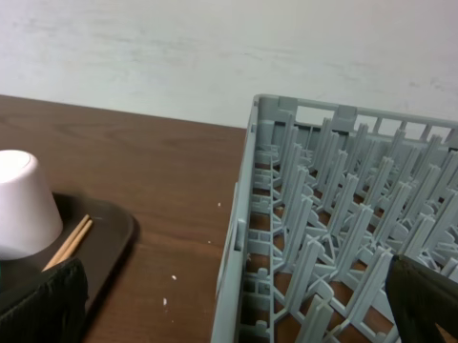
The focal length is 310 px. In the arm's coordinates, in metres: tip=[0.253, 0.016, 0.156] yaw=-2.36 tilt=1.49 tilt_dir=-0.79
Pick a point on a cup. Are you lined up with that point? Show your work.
Cup: pixel (14, 215)
Where the gripper would land if lowered vertically: below the picture
Offset right in the picture ≈ -0.182 m
Offset up in the picture ≈ 0.148 m
Picture right, in the arm's axes = (cos(yaw), sin(yaw)) = (cos(-2.36), sin(-2.36)) = (-0.710, -0.704)
Picture up, in the arm's axes = (-sin(yaw), cos(yaw)) = (0.704, -0.710)
Move = offset right × picture right + offset up × picture up = -0.182 × (-0.710, -0.704) + 0.148 × (0.704, -0.710) = (0.233, 0.023) m
New position = tip + move = (0.253, 0.016) + (0.233, 0.023) = (0.486, 0.039) m
Length of the move = √(0.233² + 0.023²) = 0.234 m
Lined up (within 0.02 m)? 0.234 ≥ 0.02, so no
